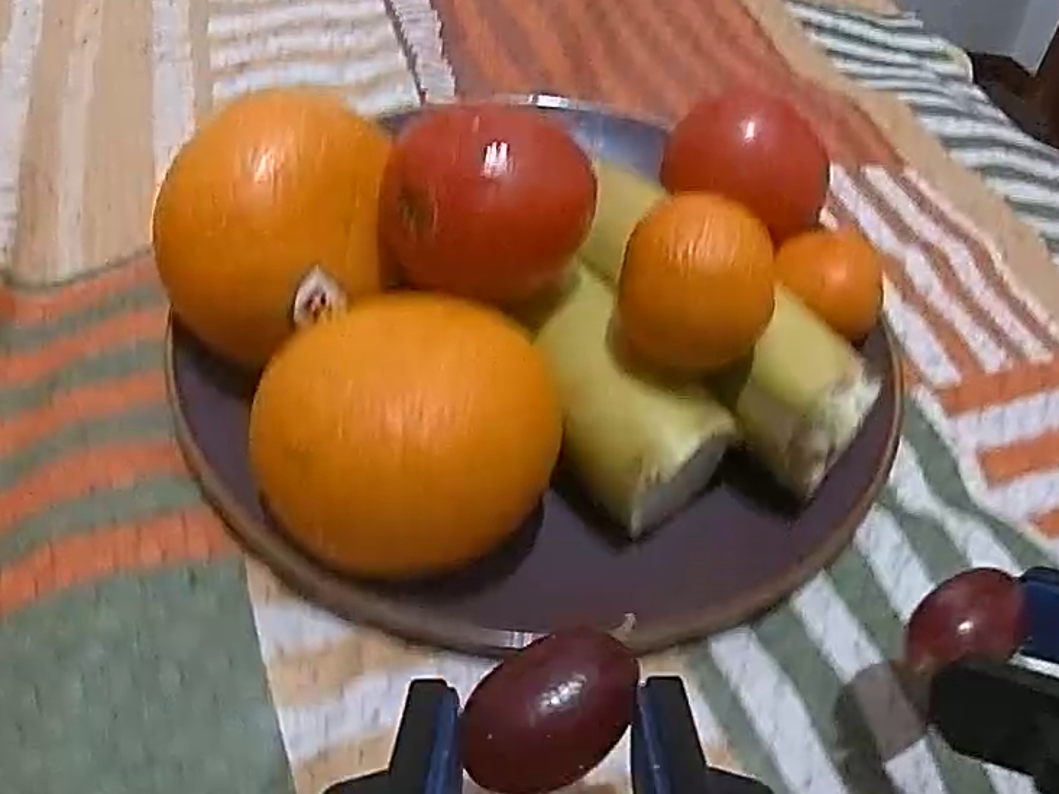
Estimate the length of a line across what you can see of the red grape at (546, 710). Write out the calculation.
Real size ≈ 2.0 cm
Endpoints: (504, 660), (595, 767)
Apparent size = √((595 − 504)² + (767 − 660)²) = 140 px
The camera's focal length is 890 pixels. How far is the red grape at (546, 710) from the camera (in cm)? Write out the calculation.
Distance = focal length × real size / apparent size = 890 × 2.0 / 140 = 12.7 cm
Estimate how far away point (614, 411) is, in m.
0.189
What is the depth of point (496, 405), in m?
0.170
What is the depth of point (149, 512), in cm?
19.2
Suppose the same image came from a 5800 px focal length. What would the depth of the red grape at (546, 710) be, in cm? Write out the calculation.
Distance = focal length × real size / apparent size = 5800 × 2.0 / 140 = 82.9 cm
